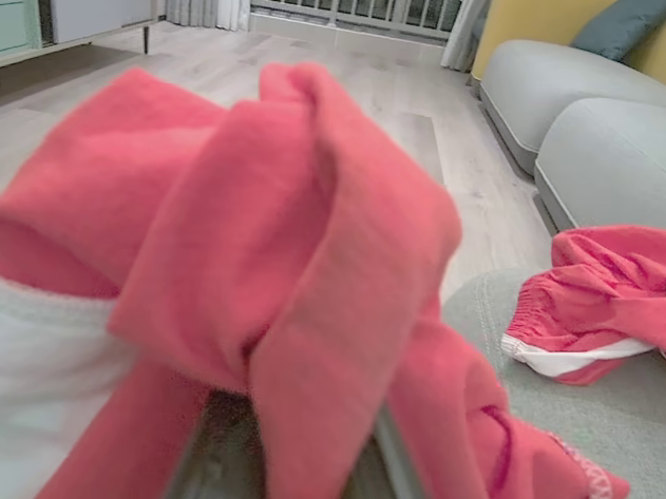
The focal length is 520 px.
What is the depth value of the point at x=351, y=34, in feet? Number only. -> 13.3
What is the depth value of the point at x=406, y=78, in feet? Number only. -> 11.0
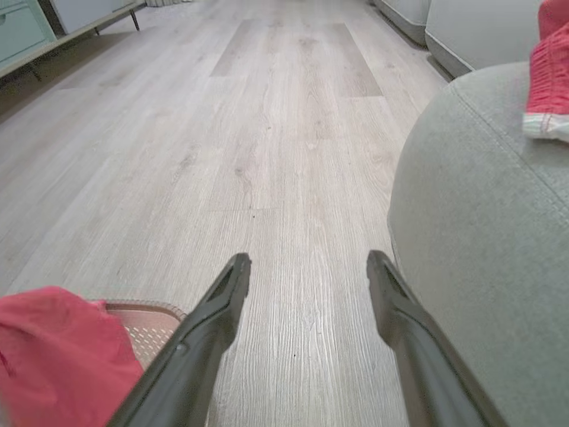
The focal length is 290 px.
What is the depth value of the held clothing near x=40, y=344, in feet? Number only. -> 0.9
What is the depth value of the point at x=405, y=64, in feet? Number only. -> 4.5
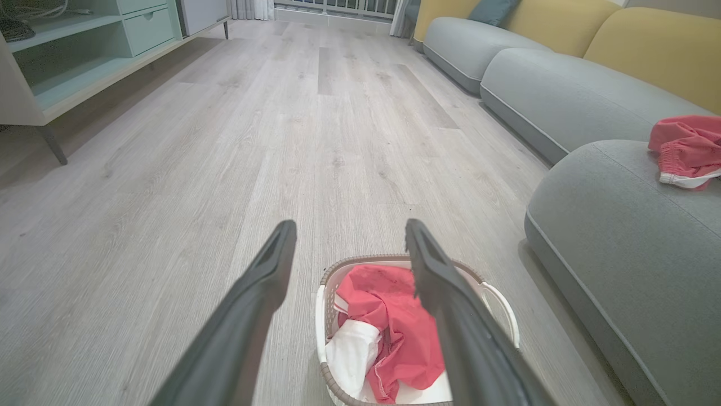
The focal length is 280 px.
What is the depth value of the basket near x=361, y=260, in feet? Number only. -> 1.6
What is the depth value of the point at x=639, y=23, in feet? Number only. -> 4.5
